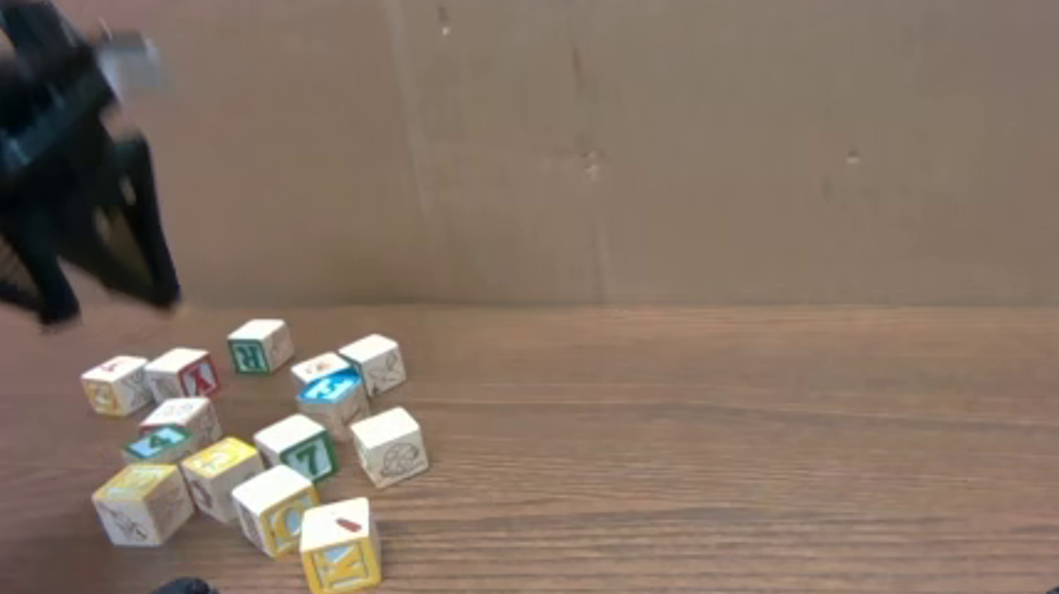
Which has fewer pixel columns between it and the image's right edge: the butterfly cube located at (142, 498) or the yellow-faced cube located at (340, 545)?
the yellow-faced cube

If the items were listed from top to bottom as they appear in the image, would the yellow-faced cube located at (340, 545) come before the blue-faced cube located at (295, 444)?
no

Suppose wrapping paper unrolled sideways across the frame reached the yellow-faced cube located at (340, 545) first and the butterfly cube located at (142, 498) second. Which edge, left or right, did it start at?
right

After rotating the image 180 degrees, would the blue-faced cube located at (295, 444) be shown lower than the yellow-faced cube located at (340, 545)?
yes

